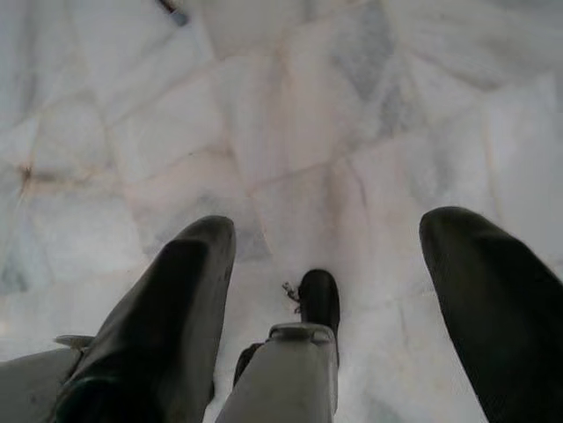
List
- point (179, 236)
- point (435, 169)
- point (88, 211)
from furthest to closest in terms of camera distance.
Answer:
point (88, 211)
point (435, 169)
point (179, 236)

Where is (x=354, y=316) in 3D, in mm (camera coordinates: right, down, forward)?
(136, 196, 653)

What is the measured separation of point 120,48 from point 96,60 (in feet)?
0.216

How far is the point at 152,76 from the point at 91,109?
0.163m

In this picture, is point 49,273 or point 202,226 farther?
point 49,273

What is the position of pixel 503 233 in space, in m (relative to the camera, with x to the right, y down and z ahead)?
(0.047, 0.005, 0.075)

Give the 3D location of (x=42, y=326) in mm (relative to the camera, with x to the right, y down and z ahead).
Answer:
(-539, 266, 813)

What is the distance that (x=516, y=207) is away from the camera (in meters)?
0.621

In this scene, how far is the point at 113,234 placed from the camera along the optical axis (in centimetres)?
75.2

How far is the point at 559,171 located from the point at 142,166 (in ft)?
2.563

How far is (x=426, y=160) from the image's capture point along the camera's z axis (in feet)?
2.113

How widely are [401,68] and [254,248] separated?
1.428 ft

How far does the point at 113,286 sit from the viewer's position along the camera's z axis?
75.1 cm

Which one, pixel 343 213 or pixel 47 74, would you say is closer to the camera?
pixel 343 213

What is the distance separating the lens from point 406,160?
2.130 feet

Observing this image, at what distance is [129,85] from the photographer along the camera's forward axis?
0.768 metres

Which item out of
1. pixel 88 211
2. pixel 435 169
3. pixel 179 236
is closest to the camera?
pixel 179 236

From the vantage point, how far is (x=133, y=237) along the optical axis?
74.2cm

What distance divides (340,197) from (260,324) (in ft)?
0.933

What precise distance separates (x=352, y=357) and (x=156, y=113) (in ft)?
2.029

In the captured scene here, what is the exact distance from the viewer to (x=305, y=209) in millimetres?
675

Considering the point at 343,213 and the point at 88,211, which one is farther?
the point at 88,211

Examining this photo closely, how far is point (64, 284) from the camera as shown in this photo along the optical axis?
0.796 m
